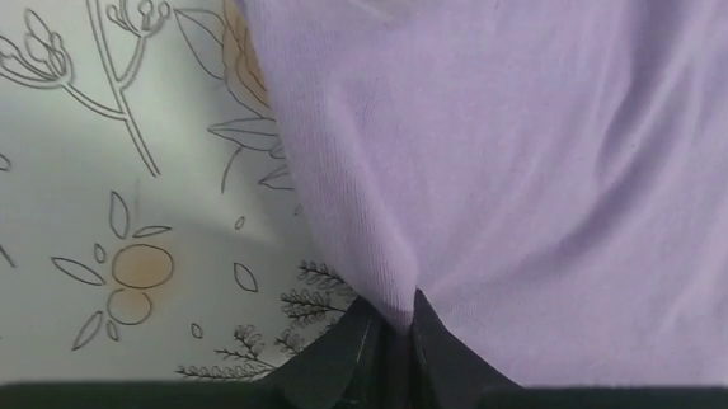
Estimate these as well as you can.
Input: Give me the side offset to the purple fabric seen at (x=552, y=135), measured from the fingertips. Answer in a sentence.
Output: Relative to the jaws, the side-to-side position of the purple fabric seen at (x=552, y=135) is 52mm to the right.
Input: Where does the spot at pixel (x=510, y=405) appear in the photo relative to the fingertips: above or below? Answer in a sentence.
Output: The spot at pixel (x=510, y=405) appears below the fingertips in the photo.
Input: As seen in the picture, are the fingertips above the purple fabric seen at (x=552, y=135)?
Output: No.
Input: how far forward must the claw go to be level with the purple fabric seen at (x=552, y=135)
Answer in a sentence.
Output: For the fingertips to be even with the purple fabric seen at (x=552, y=135), the arm must advance 49mm.
